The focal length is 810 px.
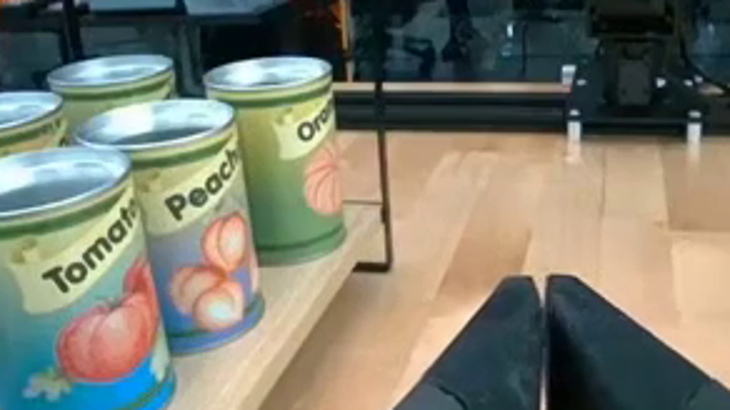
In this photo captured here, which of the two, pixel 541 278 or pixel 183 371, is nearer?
pixel 183 371

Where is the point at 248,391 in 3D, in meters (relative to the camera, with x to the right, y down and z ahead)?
(-0.047, 0.077, 0.348)

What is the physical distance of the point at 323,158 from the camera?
446mm

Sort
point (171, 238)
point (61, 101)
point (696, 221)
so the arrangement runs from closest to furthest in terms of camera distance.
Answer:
point (171, 238) → point (61, 101) → point (696, 221)

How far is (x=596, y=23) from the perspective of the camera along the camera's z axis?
0.686m

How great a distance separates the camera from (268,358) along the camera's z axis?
36.8 centimetres

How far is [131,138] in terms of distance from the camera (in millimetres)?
351

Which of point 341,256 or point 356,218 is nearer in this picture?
point 341,256

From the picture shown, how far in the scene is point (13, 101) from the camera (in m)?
0.410

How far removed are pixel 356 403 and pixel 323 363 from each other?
0.130 ft

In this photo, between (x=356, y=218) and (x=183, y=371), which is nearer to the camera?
(x=183, y=371)

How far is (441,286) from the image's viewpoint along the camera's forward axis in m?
0.502

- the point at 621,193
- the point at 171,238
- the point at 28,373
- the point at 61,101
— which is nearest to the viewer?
the point at 28,373

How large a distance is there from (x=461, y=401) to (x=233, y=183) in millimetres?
308

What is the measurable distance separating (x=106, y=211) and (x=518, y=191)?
0.393 metres

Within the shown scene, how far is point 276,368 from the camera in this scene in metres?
0.369

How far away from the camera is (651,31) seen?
68.3 centimetres

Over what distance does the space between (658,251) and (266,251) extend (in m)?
0.254

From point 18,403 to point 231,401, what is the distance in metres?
0.077

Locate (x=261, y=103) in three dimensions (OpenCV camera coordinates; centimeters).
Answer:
(-5.1, -5.1, 41.6)

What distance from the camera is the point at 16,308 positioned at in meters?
0.297

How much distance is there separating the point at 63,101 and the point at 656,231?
1.243ft

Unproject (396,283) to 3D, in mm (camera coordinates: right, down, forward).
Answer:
(21, 49, 511)
